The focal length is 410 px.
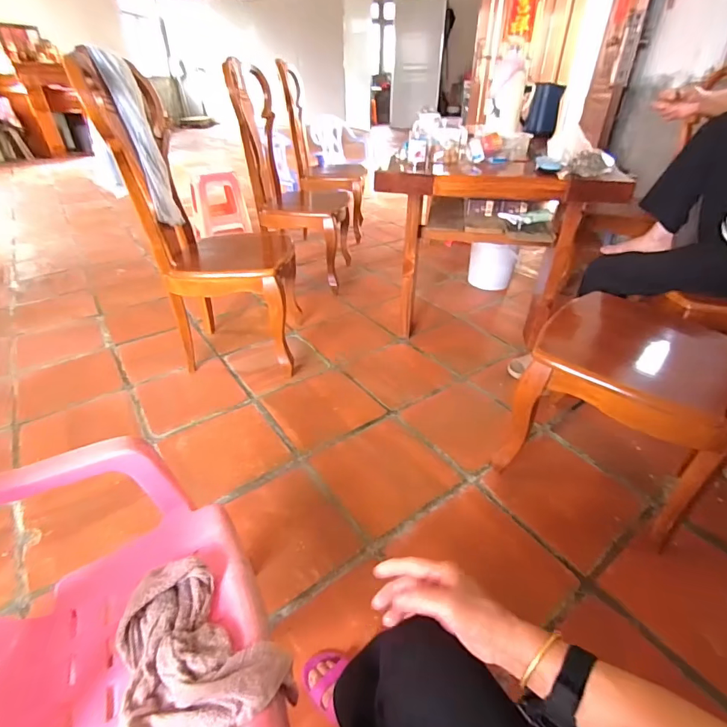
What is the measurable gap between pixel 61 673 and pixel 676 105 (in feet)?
5.615

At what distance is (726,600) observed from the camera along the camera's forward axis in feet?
2.893

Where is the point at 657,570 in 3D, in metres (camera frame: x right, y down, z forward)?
(0.693, 0.486, 0.960)

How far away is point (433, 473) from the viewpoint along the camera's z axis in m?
1.136

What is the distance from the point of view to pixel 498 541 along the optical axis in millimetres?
963

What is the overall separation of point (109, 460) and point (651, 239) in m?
1.666

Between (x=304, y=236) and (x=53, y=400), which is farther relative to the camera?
(x=304, y=236)

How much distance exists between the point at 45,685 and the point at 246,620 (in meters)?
0.255

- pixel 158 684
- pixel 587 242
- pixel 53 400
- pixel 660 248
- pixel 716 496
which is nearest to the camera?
pixel 158 684

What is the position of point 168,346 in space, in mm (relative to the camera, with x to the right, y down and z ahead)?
(-791, -72, 1646)

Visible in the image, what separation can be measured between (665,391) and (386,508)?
0.962 m

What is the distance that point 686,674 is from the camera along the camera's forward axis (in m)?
0.758

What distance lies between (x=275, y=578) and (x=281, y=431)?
46.6cm

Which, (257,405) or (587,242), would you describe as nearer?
(257,405)

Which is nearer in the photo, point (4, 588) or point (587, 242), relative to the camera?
point (4, 588)

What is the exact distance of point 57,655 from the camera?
21.87 inches

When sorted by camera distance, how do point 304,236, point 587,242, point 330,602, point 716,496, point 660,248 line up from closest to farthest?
point 330,602, point 716,496, point 660,248, point 587,242, point 304,236

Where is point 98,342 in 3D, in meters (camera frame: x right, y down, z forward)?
(-1.230, -0.102, 1.881)

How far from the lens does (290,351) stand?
61.55 inches

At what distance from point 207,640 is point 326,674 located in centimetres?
34.2

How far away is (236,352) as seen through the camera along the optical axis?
162.3 centimetres

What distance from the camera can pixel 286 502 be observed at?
105.9 centimetres

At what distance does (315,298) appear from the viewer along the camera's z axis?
2065 millimetres
